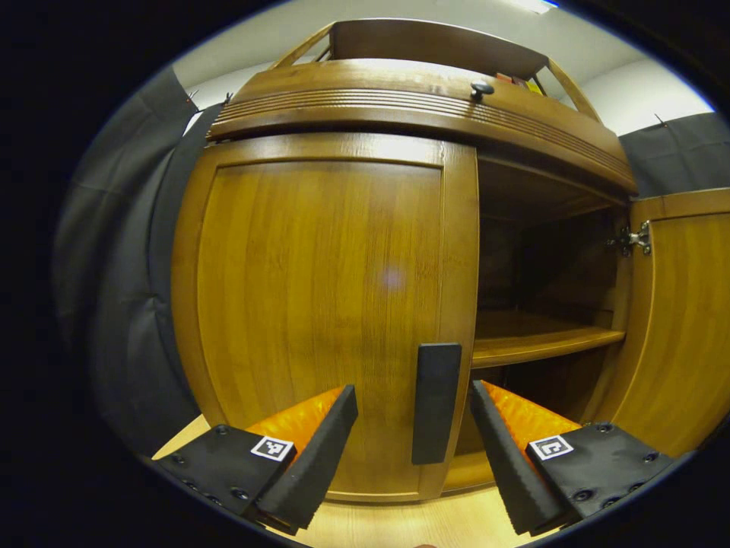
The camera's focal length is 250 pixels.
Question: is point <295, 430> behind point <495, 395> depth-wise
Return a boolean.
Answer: False

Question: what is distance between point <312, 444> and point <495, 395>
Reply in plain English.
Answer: approx 9.9cm

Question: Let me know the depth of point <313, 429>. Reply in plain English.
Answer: Estimated at 8.8cm.

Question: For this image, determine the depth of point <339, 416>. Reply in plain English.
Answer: 10.7cm or so.

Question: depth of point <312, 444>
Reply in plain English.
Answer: 7.5cm from the camera.

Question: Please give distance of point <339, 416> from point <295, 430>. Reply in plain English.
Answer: Roughly 2.9cm.

